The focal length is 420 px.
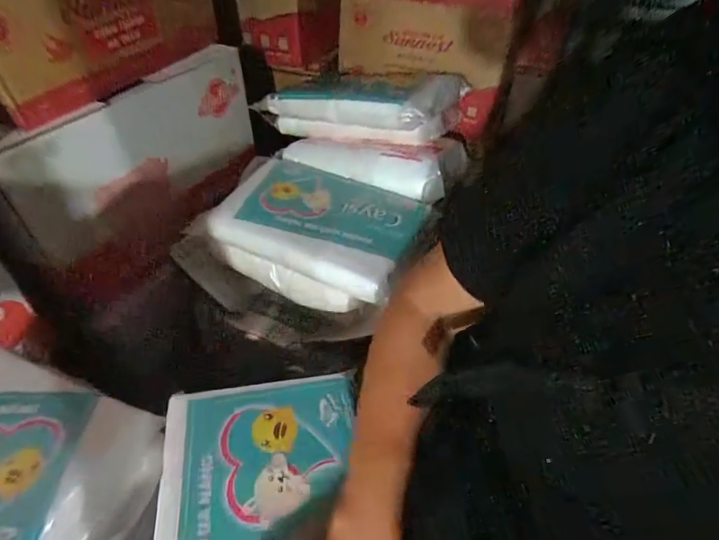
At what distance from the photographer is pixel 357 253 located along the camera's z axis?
1.924 feet

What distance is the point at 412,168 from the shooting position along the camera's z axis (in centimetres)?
70.2

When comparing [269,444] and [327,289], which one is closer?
[269,444]

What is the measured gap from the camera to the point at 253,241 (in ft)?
1.963

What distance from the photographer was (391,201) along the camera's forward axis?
0.672 m

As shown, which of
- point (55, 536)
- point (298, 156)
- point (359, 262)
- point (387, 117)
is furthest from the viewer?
point (298, 156)

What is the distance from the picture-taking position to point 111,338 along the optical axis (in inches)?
25.04

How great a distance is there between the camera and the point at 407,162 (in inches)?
27.83

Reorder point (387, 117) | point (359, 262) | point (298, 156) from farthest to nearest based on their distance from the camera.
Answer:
point (298, 156), point (387, 117), point (359, 262)

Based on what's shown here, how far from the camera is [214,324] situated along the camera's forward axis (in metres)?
0.677

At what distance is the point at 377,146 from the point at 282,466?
0.540 m

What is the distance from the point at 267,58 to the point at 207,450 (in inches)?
30.77

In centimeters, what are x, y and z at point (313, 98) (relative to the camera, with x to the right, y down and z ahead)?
(-8.1, -29.2, 70.1)

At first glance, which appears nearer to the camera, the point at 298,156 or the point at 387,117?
the point at 387,117

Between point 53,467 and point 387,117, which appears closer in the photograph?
point 53,467

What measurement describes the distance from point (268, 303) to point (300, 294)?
13.5 centimetres

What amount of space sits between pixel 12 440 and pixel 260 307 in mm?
394

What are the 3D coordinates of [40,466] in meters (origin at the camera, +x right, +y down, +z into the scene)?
(-0.307, 0.189, 0.372)

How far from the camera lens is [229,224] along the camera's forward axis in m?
0.607

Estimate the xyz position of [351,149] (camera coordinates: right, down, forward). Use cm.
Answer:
(-1.7, -21.6, 74.4)

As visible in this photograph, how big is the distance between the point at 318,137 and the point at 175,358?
46.9 cm

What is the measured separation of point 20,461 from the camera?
372mm

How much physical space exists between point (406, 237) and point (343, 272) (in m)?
0.113
